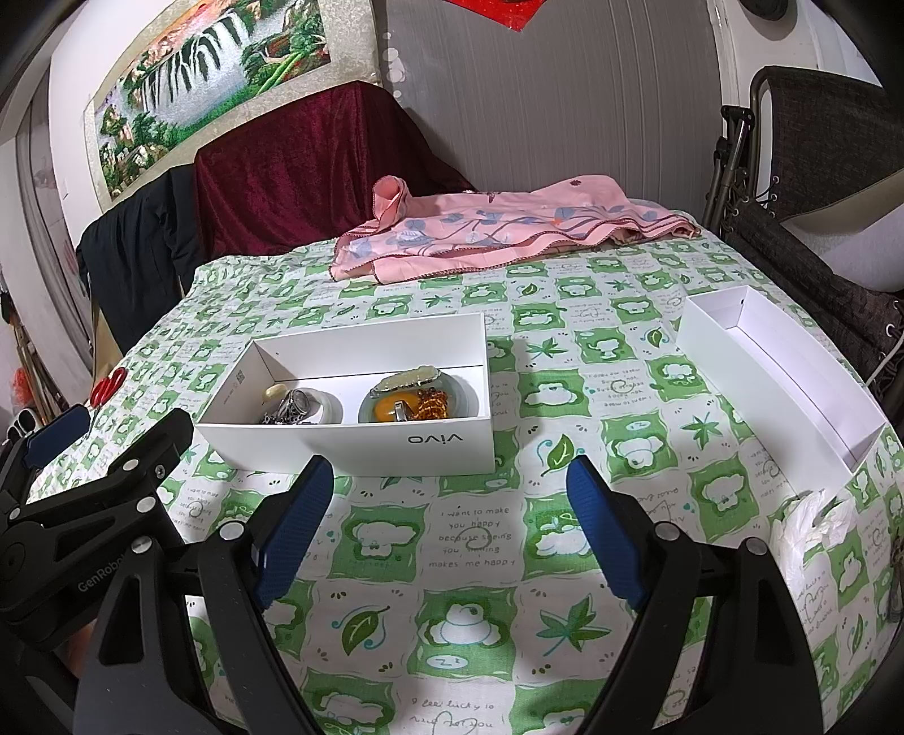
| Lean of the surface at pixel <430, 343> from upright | 3° |
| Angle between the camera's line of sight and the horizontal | 39° |
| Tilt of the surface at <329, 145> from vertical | 7° |
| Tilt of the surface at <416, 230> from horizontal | 12° |
